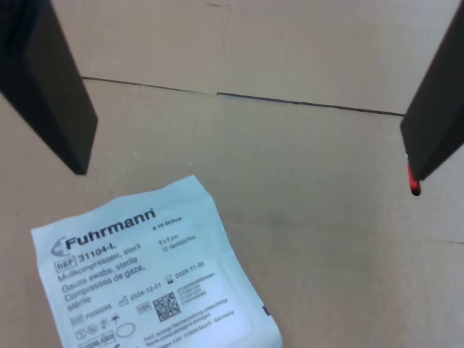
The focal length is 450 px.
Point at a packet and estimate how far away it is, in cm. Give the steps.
Pixel: (155, 279)
Edge pixels: (54, 319), (237, 260)
Apparent size = √((237 - 54)² + (319 - 260)²) = 192 px
Actual size ≈ 7.0 cm
Depth = focal length · actual size / apparent size = 450 · 7.0 / 192 = 16.4 cm
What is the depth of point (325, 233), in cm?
21.7
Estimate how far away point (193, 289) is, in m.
0.170
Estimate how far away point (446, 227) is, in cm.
22.5
